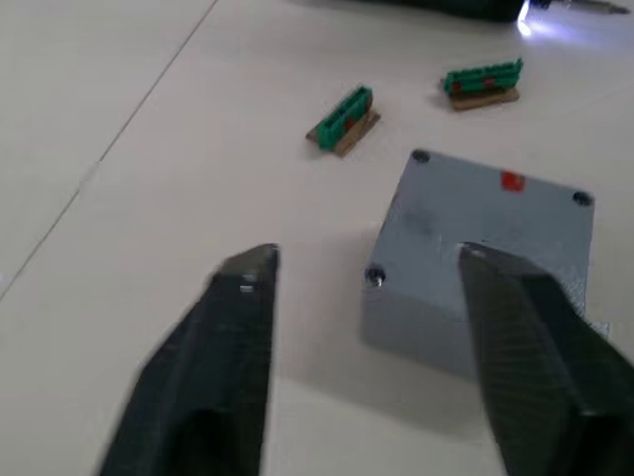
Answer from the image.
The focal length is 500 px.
How far does the surface at (603,344) lie from the point of view of this shot? Reply in plain English. -> Estimated at 6.4 centimeters.
camera distance: the surface at (110,447) less than the surface at (352,96)? -> yes
Judging from the image, how far is the surface at (110,447) from the surface at (281,9)? Reply in plain English. -> Around 36.4 centimeters.
What is the true 3D distance from the surface at (603,344) to the surface at (393,4)? Reply in plain English. -> My estimate is 35.8 centimeters.
hey which is further back, the surface at (281,9) or the surface at (525,117)
Reply in plain English. -> The surface at (281,9) sits farther back.
So how far is the surface at (352,96) from the surface at (117,173)? Reply in plain English. -> About 14.5 centimeters.
